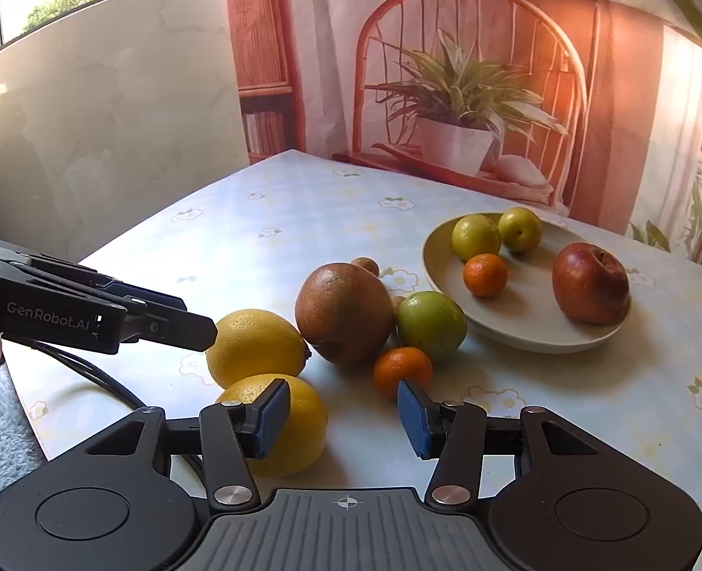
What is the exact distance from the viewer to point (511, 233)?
0.330 metres

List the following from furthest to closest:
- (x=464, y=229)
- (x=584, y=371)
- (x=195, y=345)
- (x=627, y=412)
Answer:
(x=464, y=229) > (x=584, y=371) > (x=627, y=412) > (x=195, y=345)

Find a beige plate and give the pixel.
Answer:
(524, 335)

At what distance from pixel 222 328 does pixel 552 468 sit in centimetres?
19.1

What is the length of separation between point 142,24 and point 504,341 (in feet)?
3.600

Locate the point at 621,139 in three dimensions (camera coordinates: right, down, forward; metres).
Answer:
(0.407, -0.223, 0.417)

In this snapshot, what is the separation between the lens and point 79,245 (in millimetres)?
979

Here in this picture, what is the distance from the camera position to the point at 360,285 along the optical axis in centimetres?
22.5

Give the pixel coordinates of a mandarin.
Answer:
[403,370]

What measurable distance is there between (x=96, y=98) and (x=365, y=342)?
1044 mm

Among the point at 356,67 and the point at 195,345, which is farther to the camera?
the point at 356,67

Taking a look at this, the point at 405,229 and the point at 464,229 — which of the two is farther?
the point at 405,229

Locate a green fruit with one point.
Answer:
(432,325)

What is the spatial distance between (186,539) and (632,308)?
14.90 inches

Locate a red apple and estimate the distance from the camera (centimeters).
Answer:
(591, 283), 23.1 centimeters

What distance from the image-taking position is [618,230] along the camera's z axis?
498mm

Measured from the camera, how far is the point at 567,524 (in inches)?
1.72

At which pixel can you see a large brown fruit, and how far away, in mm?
(343, 313), 217 mm

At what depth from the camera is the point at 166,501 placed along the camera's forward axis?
1.96 inches

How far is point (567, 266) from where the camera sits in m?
0.247

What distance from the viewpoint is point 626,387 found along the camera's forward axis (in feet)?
0.694

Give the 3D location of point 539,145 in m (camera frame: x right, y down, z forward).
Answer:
(0.294, -0.221, 0.497)
